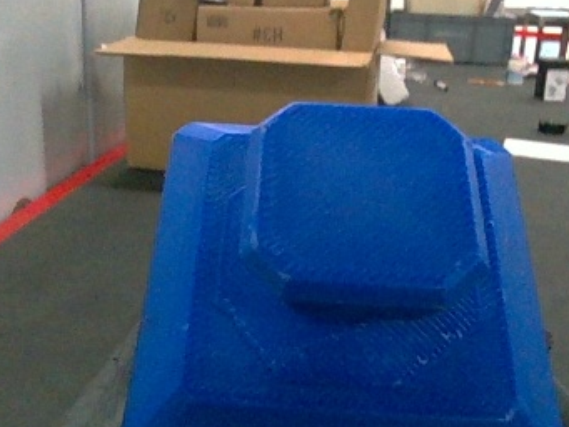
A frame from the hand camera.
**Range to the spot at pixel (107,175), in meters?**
1.272

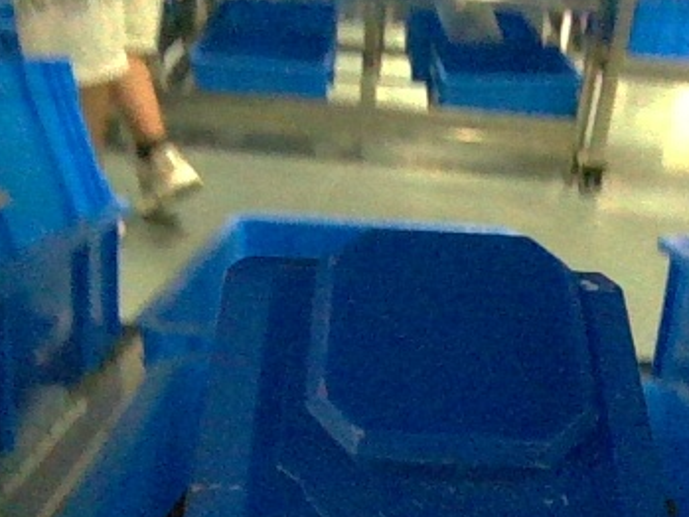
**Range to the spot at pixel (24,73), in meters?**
0.720

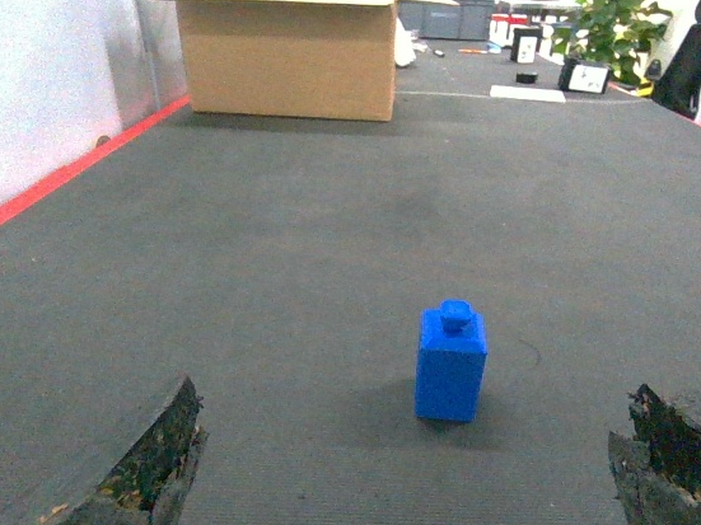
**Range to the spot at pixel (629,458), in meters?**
0.092

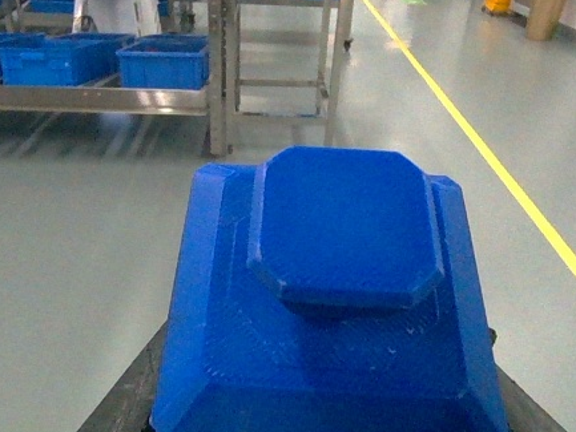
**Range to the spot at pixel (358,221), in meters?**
0.064

